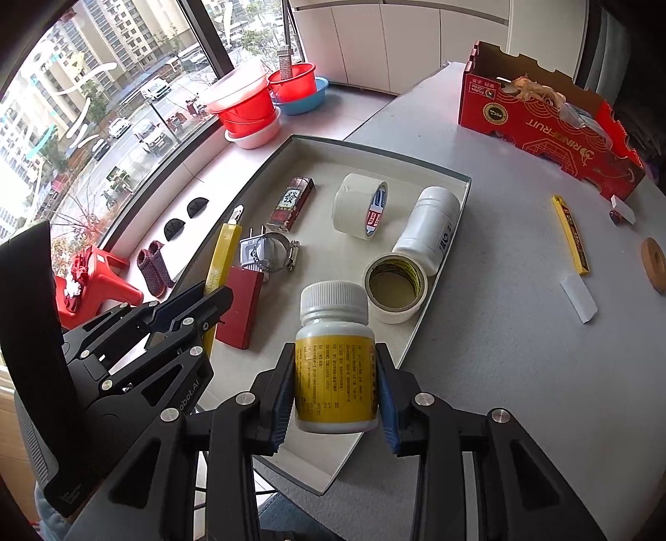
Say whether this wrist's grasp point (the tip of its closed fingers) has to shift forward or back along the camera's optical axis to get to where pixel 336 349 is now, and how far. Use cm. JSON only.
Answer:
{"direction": "back", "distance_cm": 3.5}

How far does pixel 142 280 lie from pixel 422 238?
4.354ft

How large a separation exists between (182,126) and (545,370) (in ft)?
5.55

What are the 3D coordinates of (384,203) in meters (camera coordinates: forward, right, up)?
(0.222, 0.044, 0.074)

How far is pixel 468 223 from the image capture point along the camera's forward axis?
22.2 centimetres

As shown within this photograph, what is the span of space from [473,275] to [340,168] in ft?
0.59

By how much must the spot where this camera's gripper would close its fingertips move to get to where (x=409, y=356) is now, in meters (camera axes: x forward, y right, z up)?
(0.061, 0.056, -0.019)

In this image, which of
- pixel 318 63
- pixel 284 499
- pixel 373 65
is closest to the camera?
pixel 284 499

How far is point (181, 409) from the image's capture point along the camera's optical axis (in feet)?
0.29

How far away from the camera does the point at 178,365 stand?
0.10 m

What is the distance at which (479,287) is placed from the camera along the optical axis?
7.80 inches

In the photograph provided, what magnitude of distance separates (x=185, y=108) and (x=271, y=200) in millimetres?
1394

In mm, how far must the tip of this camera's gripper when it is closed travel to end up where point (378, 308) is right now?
57

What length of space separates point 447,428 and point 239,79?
128.4 centimetres

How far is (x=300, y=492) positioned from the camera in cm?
16.1

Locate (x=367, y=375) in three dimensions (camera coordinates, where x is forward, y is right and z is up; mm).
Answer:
(94, 12, -35)

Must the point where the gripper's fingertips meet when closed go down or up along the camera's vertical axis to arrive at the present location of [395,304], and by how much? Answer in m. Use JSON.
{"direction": "up", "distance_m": 0.021}

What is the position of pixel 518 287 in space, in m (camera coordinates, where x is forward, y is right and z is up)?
(0.190, 0.165, -0.002)

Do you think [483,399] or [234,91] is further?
[234,91]

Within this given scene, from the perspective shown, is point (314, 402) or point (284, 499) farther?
point (284, 499)

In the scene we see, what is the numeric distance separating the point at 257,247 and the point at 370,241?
10.2cm

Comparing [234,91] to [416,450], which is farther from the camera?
[234,91]

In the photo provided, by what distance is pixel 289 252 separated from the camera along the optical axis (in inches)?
8.77

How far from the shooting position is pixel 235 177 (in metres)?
1.12

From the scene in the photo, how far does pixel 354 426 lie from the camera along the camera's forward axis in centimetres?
8.5

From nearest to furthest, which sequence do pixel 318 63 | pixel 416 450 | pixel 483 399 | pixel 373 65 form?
pixel 416 450 < pixel 483 399 < pixel 373 65 < pixel 318 63

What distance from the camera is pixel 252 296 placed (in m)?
0.20
